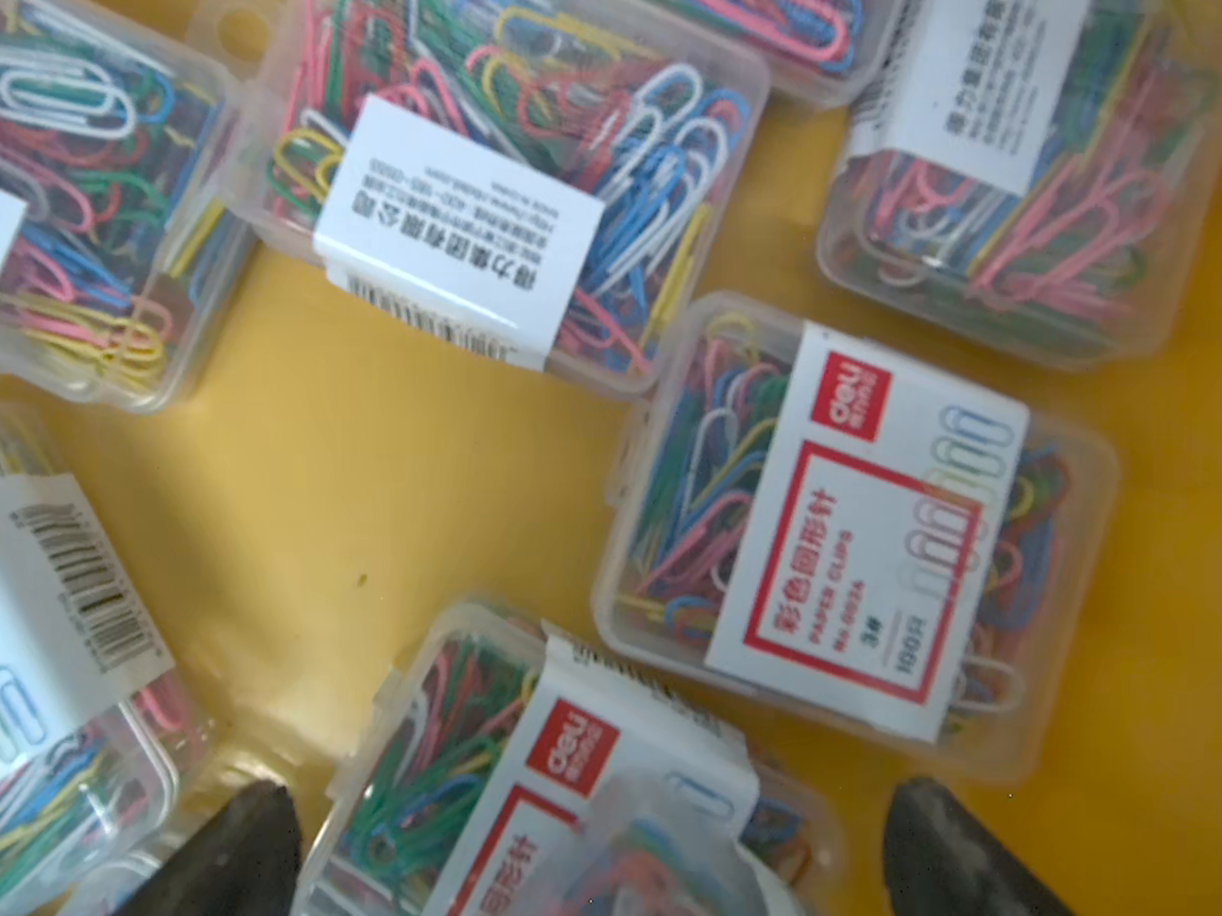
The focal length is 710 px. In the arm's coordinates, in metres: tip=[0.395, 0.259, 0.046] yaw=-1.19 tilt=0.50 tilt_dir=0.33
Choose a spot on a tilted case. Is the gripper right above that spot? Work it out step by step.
Tilted case: pixel (571, 746)
Spot straight below the gripper: (592, 813)
Error right in the picture ~ -0.002 m
Error up in the picture ~ 0.007 m
Picture right, in the arm's axes = (cos(yaw), sin(yaw)) = (cos(-1.19), sin(-1.19)) = (0.372, -0.928)
Picture up, in the arm's axes = (-sin(yaw), cos(yaw)) = (0.928, 0.372)
Move = error right * picture right + error up * picture up = -0.002 * (0.372, -0.928) + 0.007 * (0.928, 0.372) = (0.006, 0.004) m
Goal = tip + move = (0.395, 0.259) + (0.006, 0.004) = (0.401, 0.263) m
Length of the move = sqrt(0.006**2 + 0.004**2) = 0.007 m
Lined up (within 0.02 m)? 0.007 < 0.02, so yes
